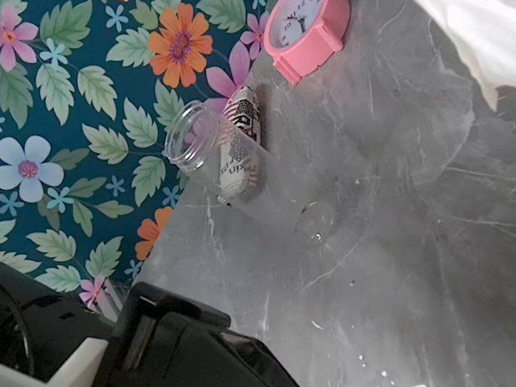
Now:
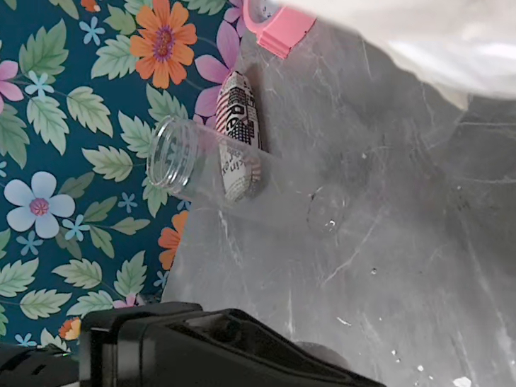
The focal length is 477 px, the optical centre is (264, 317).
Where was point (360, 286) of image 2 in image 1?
[337, 296]
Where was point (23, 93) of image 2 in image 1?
[37, 57]
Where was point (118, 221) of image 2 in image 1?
[103, 201]
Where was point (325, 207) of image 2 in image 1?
[313, 222]
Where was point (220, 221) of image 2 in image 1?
[207, 220]
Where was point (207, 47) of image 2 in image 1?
[219, 61]
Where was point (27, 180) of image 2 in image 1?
[22, 141]
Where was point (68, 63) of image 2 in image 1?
[87, 41]
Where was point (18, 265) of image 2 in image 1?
out of view
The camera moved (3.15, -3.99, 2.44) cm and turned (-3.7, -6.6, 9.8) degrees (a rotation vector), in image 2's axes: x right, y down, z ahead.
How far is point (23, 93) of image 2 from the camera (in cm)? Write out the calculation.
Same point in image 1: (37, 57)
Lens distortion: small, but non-square pixels can throw off triangulation
Estimated depth ~ 59.9 cm
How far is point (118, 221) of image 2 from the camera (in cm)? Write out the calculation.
Same point in image 1: (103, 201)
Lens distortion: small, but non-square pixels can throw off triangulation
Estimated depth ~ 72.4 cm
